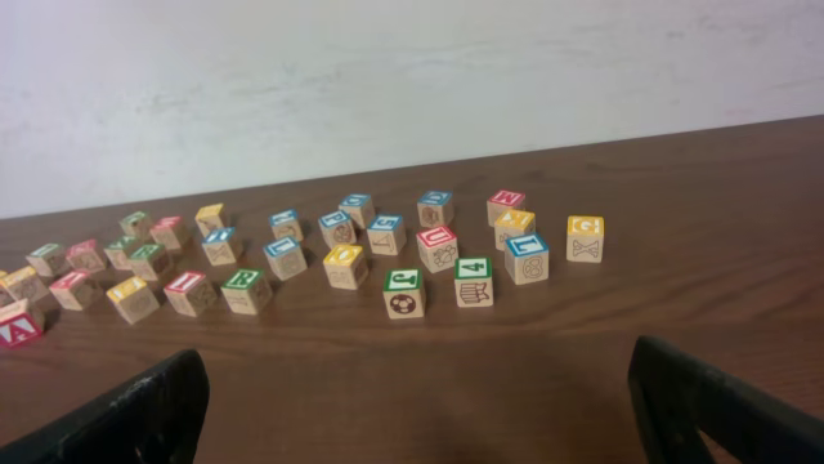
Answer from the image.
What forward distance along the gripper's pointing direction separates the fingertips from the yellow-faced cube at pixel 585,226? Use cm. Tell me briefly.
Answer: Roughly 26.8 cm.
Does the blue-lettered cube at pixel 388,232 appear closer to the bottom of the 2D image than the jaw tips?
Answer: No.
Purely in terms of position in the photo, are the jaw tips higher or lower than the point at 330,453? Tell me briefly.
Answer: The jaw tips are higher in the photo.
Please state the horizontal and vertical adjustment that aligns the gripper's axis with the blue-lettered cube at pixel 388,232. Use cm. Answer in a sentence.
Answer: Move the gripper 2.2 cm to the left and 10.5 cm down.
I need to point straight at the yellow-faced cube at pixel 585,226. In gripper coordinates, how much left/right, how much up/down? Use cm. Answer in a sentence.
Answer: To center the yellow-faced cube at pixel 585,226 on the tool axis, the gripper moves 15.6 cm to the right and 8.0 cm down.
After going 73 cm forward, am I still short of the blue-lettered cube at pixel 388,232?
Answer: No.
